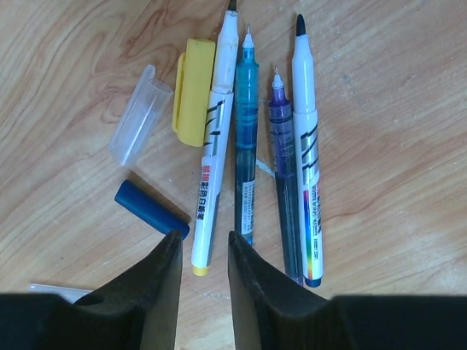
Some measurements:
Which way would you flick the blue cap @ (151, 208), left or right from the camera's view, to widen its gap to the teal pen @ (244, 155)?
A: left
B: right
A
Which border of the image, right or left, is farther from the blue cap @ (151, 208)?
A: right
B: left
A
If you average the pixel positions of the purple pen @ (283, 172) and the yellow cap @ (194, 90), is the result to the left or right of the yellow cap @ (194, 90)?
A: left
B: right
B
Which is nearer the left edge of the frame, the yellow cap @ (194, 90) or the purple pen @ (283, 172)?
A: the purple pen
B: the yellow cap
B
